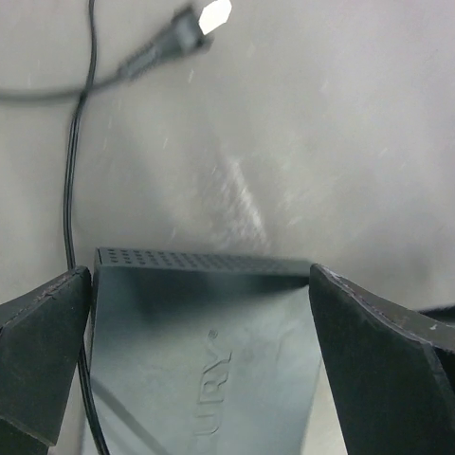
Only counting the approach direction, the plug seen at [183, 38] is forward of the fingertip plane by 3 inches.
